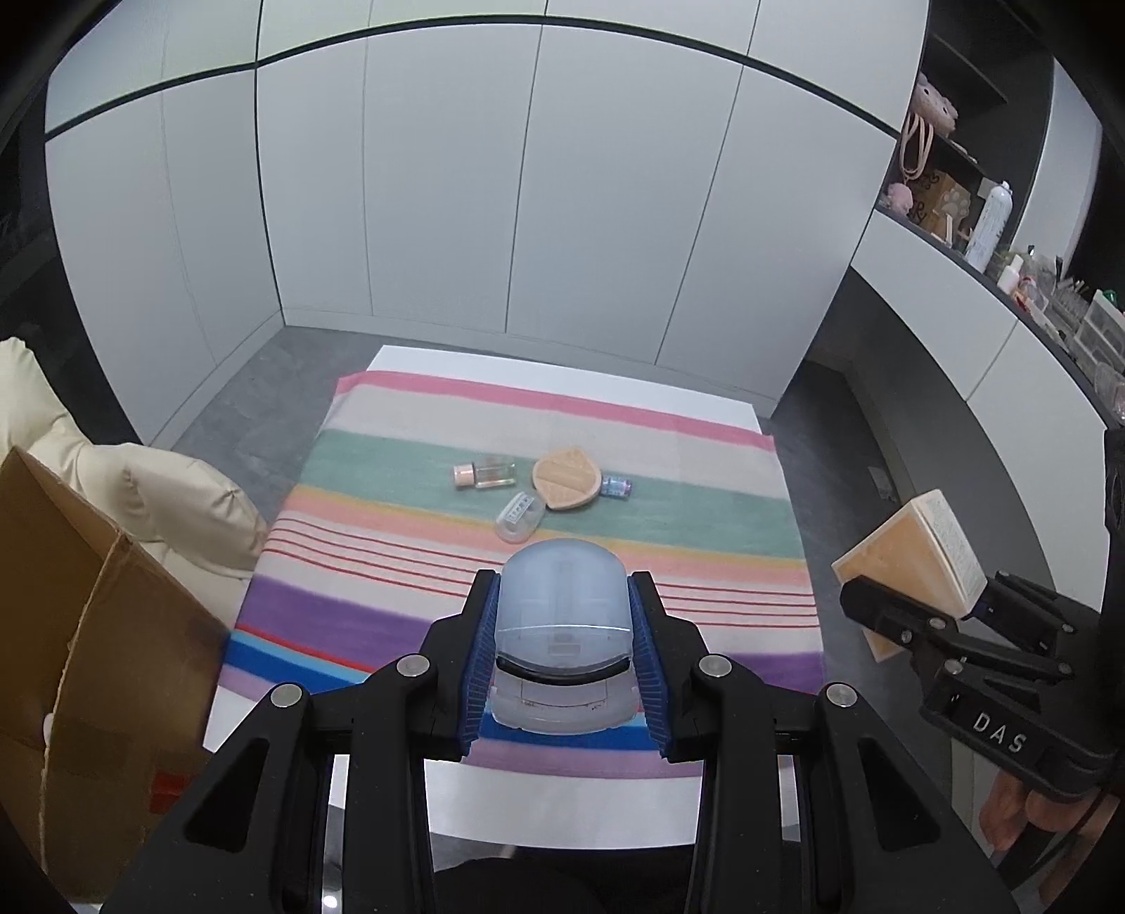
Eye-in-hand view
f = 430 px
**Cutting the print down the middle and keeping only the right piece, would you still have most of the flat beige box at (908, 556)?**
yes

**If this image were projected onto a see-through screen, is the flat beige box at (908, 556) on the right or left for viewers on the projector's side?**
right

